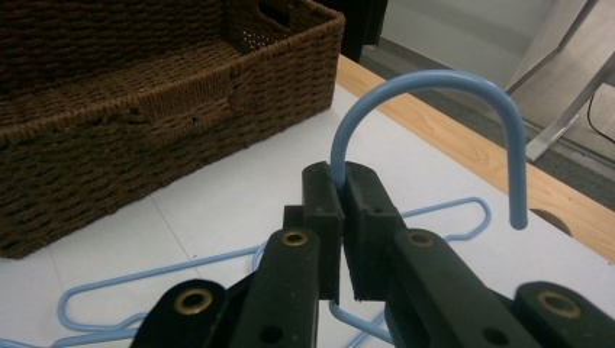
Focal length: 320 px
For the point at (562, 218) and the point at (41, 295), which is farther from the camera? The point at (562, 218) is more distant.
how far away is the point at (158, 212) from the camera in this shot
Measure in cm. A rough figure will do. 30 centimeters, roughly.
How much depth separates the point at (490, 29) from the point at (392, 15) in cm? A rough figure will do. 29 centimeters.
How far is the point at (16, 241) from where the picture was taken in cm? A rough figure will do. Looks like 26 centimeters.
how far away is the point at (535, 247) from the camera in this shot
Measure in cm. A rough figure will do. Estimated at 30 centimeters.
